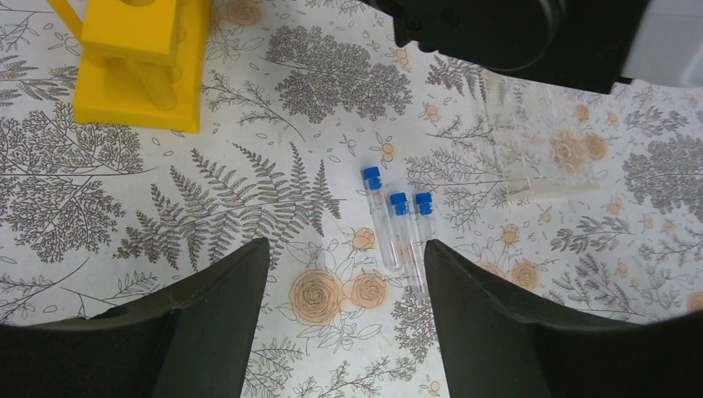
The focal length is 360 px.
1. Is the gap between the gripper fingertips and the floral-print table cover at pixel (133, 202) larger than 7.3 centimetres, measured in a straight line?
Yes
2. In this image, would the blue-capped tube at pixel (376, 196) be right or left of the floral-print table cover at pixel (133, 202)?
Right
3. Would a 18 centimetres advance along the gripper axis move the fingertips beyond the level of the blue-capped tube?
Yes
